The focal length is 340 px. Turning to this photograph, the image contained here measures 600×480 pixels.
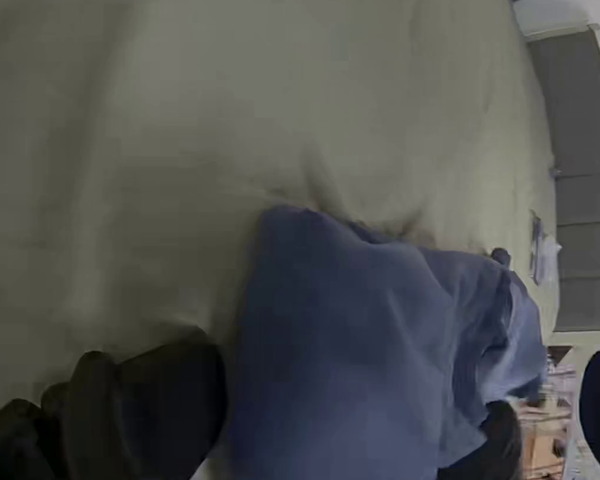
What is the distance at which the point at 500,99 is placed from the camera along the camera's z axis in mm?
403

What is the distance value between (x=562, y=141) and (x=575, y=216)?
0.842 feet

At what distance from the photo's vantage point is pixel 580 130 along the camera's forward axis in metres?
0.742

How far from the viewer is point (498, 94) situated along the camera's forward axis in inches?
15.36

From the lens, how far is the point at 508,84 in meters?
0.458

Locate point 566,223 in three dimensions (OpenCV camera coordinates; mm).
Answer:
(756, -27, 749)

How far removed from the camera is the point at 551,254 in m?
0.701

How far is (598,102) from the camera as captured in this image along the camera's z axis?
707 millimetres

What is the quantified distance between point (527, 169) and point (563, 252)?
15.46 inches

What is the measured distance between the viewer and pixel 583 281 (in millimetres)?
700

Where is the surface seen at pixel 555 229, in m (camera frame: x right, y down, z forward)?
(0.722, -0.011, 0.763)

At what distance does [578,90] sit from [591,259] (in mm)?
594

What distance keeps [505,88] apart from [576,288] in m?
0.657

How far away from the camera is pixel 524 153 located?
53.9 cm

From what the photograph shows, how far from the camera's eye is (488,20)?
0.405 metres

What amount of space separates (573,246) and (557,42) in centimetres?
79.7

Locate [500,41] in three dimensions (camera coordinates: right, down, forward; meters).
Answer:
(0.351, -0.369, 0.463)
